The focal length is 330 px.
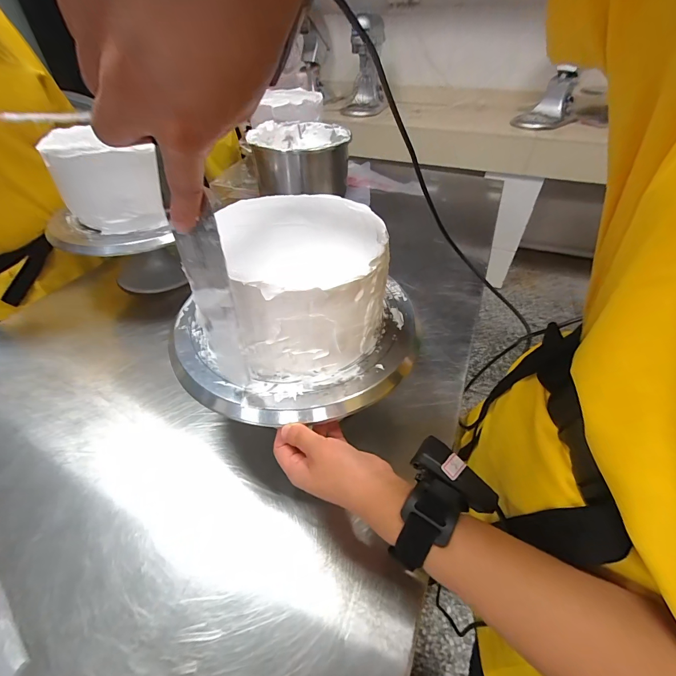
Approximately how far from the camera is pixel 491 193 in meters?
1.685

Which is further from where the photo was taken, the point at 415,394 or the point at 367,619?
the point at 415,394

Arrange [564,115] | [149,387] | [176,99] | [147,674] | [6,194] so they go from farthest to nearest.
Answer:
[564,115], [6,194], [149,387], [147,674], [176,99]

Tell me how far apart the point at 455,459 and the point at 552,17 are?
1.067ft

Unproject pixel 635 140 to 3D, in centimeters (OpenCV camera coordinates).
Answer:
(18.4, -12.2, 20.7)

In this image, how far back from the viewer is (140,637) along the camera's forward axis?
30.0 cm

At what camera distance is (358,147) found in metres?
1.681

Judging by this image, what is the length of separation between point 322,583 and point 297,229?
34.8cm

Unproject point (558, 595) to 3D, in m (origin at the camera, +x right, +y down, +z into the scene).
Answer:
(0.128, 0.150, 0.195)

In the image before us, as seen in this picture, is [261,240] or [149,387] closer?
[261,240]

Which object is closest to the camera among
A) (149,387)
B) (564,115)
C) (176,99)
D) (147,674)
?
(176,99)

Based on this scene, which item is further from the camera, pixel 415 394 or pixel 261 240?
pixel 415 394

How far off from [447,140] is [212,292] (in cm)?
182.0

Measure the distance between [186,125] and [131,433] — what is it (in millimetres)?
434

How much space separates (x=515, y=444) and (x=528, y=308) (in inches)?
71.31

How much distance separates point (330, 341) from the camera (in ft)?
1.038

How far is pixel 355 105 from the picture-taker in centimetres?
180.3

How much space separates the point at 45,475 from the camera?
0.401 metres

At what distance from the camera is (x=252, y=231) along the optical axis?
0.321 m

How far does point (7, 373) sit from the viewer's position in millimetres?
508

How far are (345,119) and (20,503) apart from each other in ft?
6.137

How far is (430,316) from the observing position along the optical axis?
616 millimetres

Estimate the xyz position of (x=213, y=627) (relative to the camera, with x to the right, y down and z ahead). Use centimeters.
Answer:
(-11.4, 26.4, 30.6)
